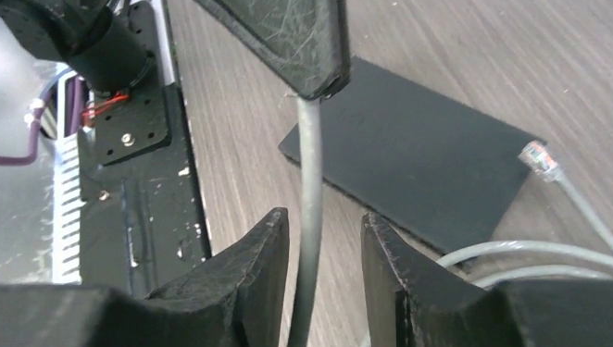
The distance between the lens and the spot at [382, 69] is 12.1 inches.
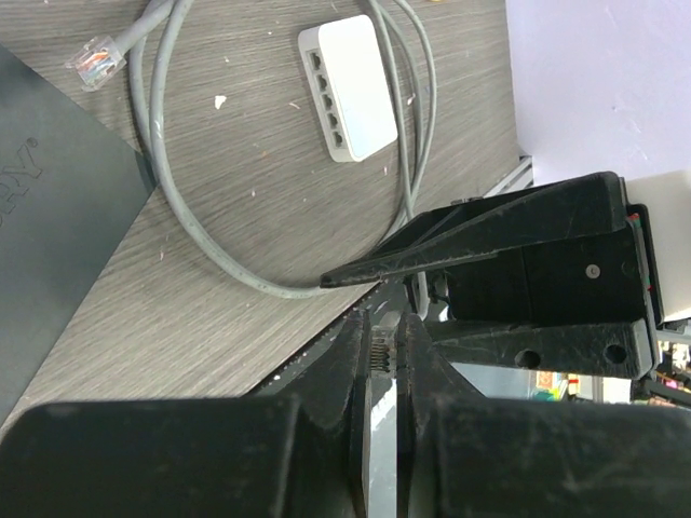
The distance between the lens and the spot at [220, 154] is 12.1 inches.
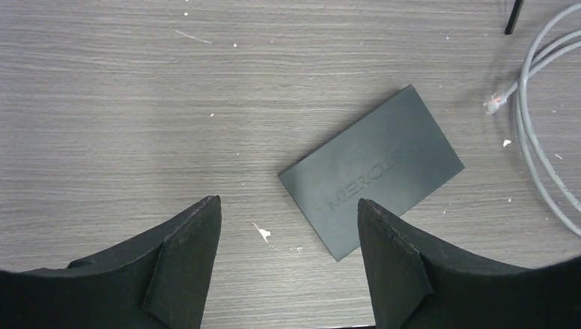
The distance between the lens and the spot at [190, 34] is 12.4 inches.
